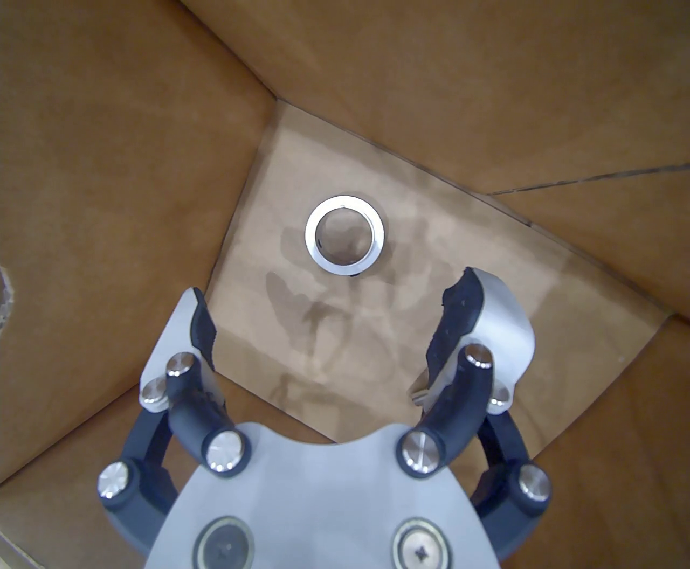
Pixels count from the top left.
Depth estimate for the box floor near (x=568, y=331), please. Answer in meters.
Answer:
About 0.155 meters.
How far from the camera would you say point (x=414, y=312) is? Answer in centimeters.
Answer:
Maybe 17.3 centimeters.
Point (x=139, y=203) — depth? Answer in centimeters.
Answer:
Looks like 10.8 centimeters.
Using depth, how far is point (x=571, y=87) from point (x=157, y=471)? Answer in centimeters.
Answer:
My estimate is 13.4 centimeters.
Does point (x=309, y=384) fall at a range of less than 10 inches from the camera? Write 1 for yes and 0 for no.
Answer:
1
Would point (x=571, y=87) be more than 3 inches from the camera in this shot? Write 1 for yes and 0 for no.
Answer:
0
